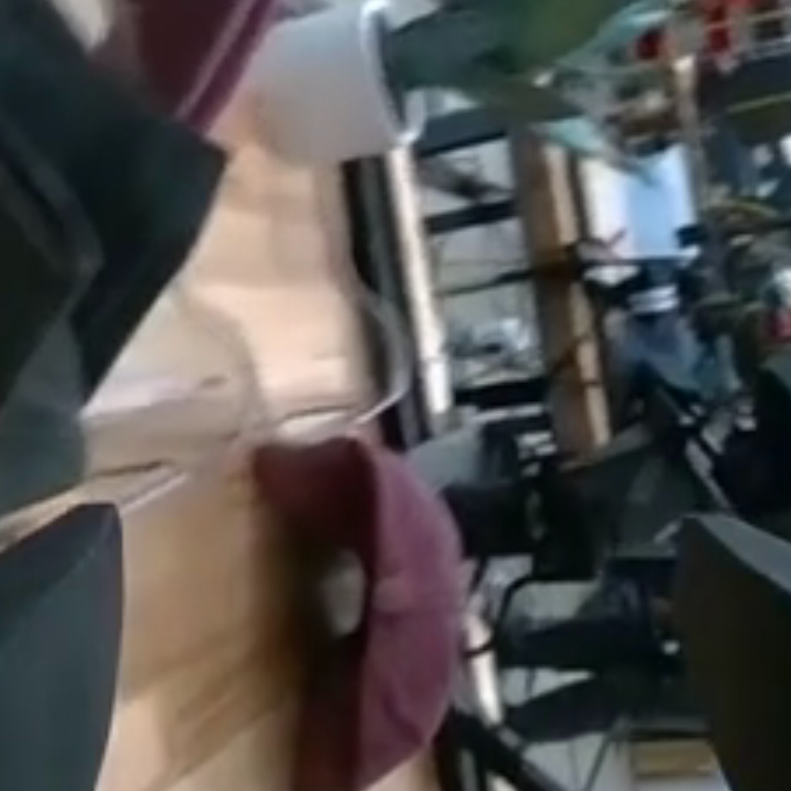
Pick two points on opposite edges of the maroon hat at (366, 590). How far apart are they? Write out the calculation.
Actual size: about 16.7 cm
Edge pixels: (349, 440), (387, 770)
Size in pixels = sqrt((387 - 349)^2 + (770 - 440)^2) = 332 px
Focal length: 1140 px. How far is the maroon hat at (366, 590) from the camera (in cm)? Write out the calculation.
Distance = focal length * actual size / size in pixels = 1140 * 16.7 / 332 = 57.3 cm
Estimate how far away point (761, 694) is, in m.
0.09
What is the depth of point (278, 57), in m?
0.71
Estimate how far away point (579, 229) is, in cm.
192.5
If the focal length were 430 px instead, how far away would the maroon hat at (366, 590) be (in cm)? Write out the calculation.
Distance = focal length * actual size / size in pixels = 430 * 16.7 / 332 = 21.6 cm
